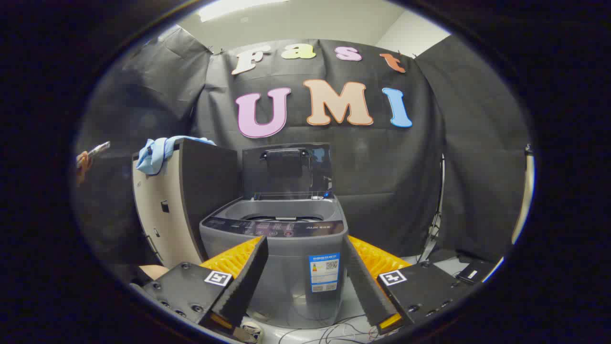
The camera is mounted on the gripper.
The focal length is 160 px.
**How do the tall dark-sided cabinet at (183, 201) and point (318, 91) compare, which is closer to the camera?**
The tall dark-sided cabinet at (183, 201), I think.

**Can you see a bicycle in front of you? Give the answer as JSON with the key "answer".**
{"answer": "no"}

**More than 20 inches between the camera and the grey washing machine at (282, 253)?**
nope

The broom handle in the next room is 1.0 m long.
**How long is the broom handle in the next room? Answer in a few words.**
1.0 m long

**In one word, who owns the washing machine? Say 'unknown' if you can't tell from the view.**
Unknown

**camera to point (279, 135) distance pls
A rough figure will do.**
26 inches.

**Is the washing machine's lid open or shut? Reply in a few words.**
It is open.

